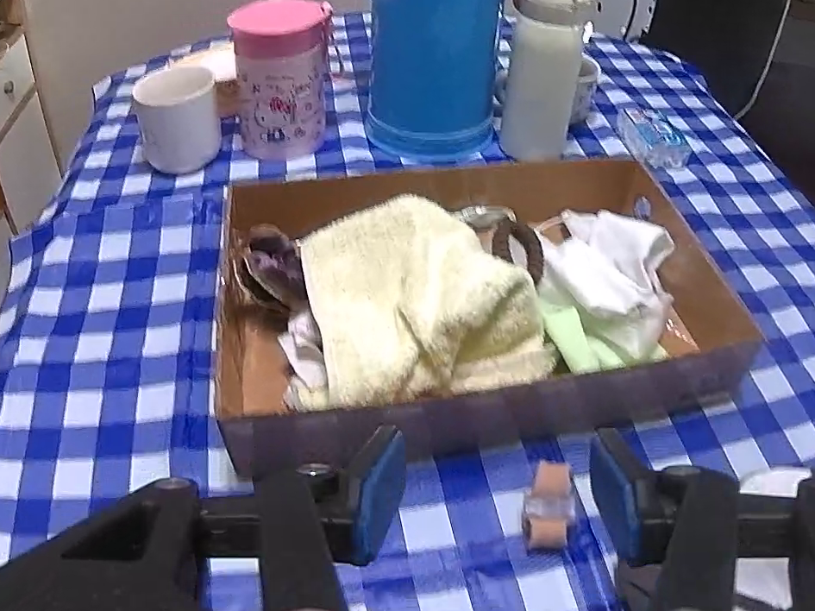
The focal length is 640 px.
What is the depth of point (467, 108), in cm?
59.5
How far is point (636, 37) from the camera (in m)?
1.095
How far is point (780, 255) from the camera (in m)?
0.572
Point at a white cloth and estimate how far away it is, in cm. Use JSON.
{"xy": [600, 273], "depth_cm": 44.4}
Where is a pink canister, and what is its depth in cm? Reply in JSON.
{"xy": [279, 35], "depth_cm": 50.2}
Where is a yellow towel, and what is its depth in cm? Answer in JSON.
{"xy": [413, 308], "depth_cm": 39.2}
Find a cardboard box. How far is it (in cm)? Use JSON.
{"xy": [265, 437], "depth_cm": 32.3}
